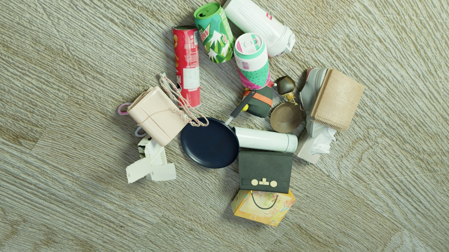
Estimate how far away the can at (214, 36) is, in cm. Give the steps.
Edge pixels: (205, 4), (226, 61)
Physical span across the line of sight ~ 16.5 cm
Span in pixels = sqrt((226 - 205)**2 + (61 - 4)**2) = 61 px
Focal length ~ 320 px
Depth = focal length * physical span / span in pixels = 320 * 16.5 / 61 = 86.6 cm
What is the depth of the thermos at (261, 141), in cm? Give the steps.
Edge pixels: (236, 135), (297, 143)
Physical span across the line of sight ~ 21.1 cm
Span in pixels = sqrt((297 - 236)**2 + (143 - 135)**2) = 62 px
Depth = focal length * physical span / span in pixels = 320 * 21.1 / 62 = 108.9 cm
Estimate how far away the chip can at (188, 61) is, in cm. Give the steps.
Edge pixels: (187, 25), (191, 106)
Physical span across the line of sight ~ 23.4 cm
Span in pixels = sqrt((191 - 187)**2 + (106 - 25)**2) = 81 px
Depth = focal length * physical span / span in pixels = 320 * 23.4 / 81 = 92.4 cm
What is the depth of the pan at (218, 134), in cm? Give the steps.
Edge pixels: (181, 132), (256, 92)
Physical span across the line of sight ~ 26.6 cm
Span in pixels = sqrt((256 - 181)**2 + (132 - 92)**2) = 85 px
Depth = focal length * physical span / span in pixels = 320 * 26.6 / 85 = 100.1 cm
